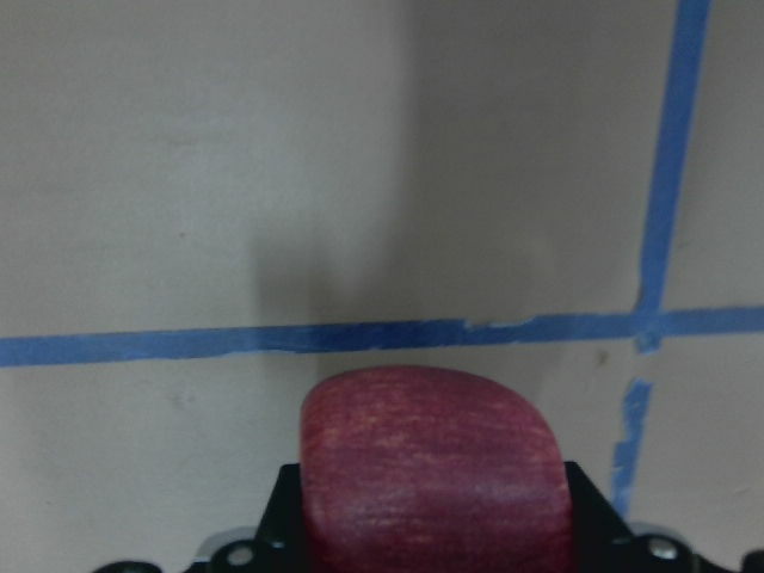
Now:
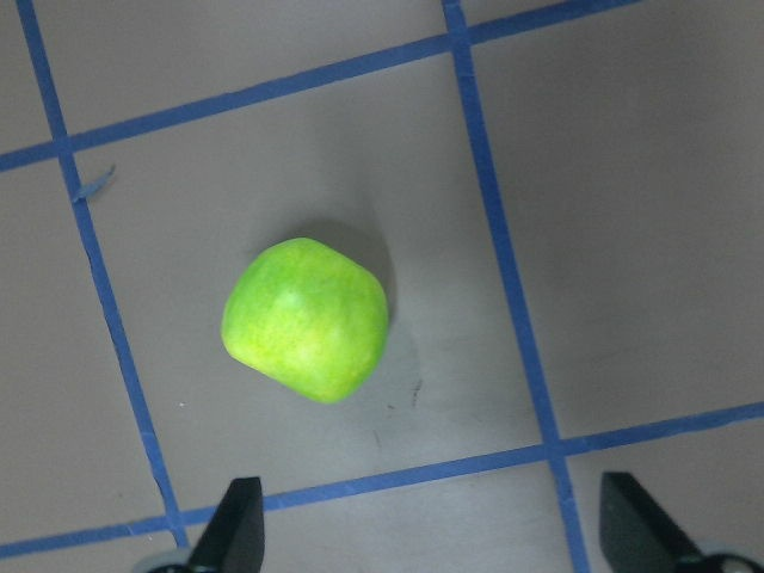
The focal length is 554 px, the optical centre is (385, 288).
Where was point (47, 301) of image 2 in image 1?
out of view
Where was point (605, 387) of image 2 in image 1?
[13, 252]
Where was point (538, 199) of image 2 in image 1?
out of view
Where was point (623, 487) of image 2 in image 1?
on the gripper
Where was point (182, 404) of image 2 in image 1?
out of view
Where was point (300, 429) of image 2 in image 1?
out of view
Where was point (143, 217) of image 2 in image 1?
out of view
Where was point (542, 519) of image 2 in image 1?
out of view
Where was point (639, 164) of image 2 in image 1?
out of view
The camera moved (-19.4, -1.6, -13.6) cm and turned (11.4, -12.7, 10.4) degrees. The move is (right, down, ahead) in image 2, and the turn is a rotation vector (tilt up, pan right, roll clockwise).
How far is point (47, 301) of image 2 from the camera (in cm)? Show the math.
In image 1: out of view, so can't triangulate
Depth by eye ≈ 33.6 cm
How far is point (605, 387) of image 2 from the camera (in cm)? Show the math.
In image 1: (13, 252)
Lens distortion: small
Without the rotation = (13, 252) rotated by (-11.4, 12.7, -10.4) degrees = (175, 412)
Parallax in x = 175 − 605 = -430 px
Pixels from centre = 175 − 385 = -210 px
Depth = (focal length × move right − pixels from centre × move ahead) ÷ parallax = (554 × (-19.4) − (-210) × (-13.6)) ÷ (-430) = (-10747.6 − 2856) ÷ (-430) = -13603.6 ÷ (-430) = 31.6 cm
